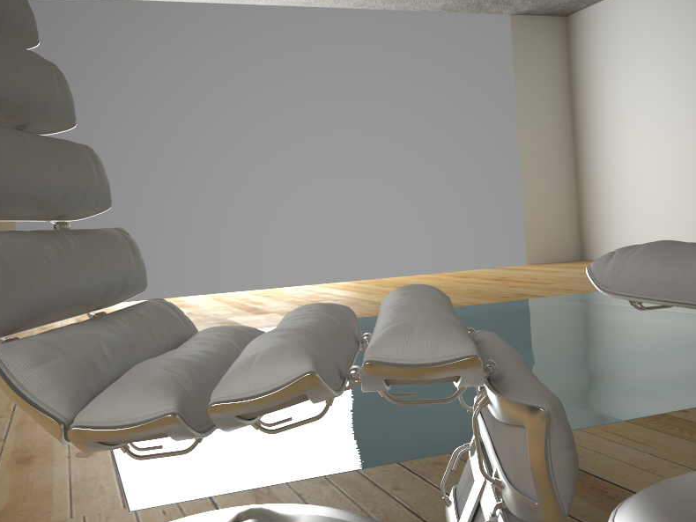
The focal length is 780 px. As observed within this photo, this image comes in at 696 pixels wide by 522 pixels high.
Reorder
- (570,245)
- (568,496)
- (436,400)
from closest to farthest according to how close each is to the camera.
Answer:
(568,496) < (436,400) < (570,245)

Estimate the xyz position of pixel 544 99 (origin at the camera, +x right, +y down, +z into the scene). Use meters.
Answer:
(1.95, -1.60, 7.67)

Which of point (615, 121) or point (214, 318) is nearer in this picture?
point (214, 318)

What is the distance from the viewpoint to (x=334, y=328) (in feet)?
3.59

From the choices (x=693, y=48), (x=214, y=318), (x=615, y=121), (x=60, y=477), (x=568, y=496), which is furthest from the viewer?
(x=615, y=121)

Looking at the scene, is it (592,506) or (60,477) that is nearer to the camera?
(592,506)

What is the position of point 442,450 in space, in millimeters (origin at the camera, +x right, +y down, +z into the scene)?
(203, 406, 1697)

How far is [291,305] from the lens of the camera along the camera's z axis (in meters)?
5.16

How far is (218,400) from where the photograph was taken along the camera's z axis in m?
0.82

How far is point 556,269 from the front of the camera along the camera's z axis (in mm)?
6742

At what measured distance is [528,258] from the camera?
7.62 m

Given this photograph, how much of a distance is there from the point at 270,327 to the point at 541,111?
15.2 ft

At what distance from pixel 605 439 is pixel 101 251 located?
1.14 meters

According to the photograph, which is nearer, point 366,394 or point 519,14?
point 366,394

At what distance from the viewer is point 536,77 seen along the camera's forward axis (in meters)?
7.63

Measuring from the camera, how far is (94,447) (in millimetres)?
860

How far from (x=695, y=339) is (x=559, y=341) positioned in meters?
0.48

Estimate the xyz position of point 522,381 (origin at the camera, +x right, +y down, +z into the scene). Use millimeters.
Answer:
(206, 142, 928)

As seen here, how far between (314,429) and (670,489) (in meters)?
0.92

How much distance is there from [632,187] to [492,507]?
664cm

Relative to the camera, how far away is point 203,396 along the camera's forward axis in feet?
3.03

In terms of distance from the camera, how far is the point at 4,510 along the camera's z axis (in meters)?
1.50

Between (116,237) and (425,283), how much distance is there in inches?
201
